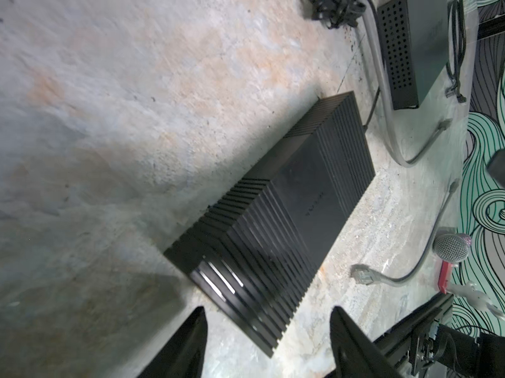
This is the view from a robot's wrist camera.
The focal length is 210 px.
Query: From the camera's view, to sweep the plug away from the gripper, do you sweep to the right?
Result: yes
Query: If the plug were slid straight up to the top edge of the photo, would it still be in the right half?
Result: yes
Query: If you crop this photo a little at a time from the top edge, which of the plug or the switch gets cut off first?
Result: the switch
